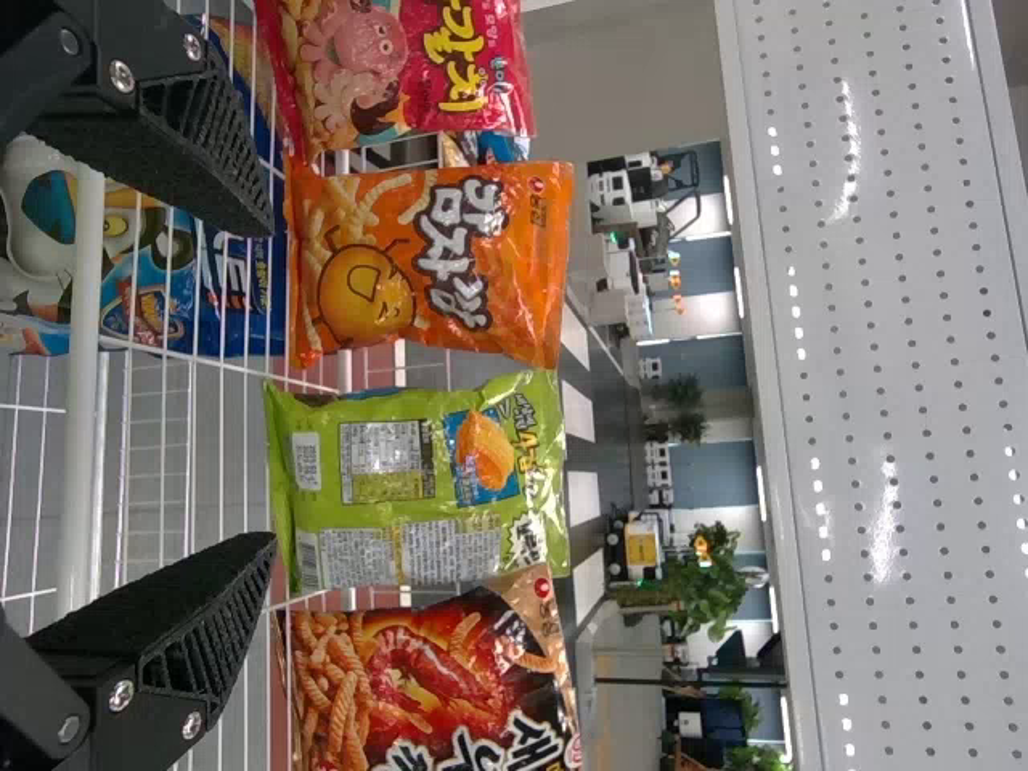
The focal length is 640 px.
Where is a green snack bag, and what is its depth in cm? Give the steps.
Pixel: (415, 489)
Endpoints: (270, 487), (561, 474)
Size in the image = sqrt((561 - 270)^2 + (487 - 474)^2) = 291 px
Real size ≈ 21.1 cm
Distance from the camera = focal length * real size / size in the image = 640 * 21.1 / 291 = 46.4 cm
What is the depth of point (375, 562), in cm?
44.5
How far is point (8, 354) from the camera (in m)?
0.547
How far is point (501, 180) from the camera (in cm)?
48.6
